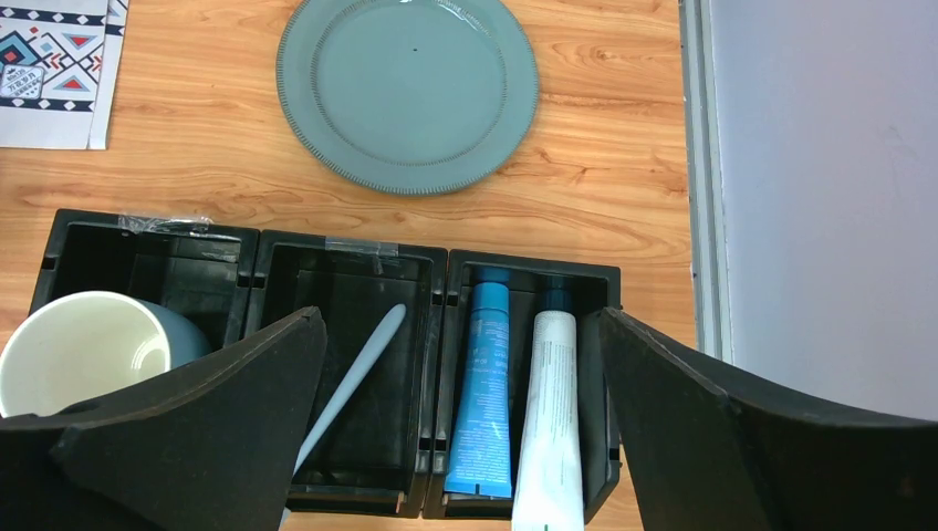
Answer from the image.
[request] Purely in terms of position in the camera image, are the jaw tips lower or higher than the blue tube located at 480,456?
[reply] In the camera image, the jaw tips appear higher than the blue tube located at 480,456.
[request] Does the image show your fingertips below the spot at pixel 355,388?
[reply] No.
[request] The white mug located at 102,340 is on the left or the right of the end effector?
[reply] My answer: left.
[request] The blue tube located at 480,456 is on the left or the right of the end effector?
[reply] My answer: right.
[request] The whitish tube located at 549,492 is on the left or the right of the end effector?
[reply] My answer: right.
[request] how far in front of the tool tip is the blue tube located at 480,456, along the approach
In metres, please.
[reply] 0.024 metres along the approach axis.
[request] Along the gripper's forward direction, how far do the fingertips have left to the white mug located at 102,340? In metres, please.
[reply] About 0.053 metres.
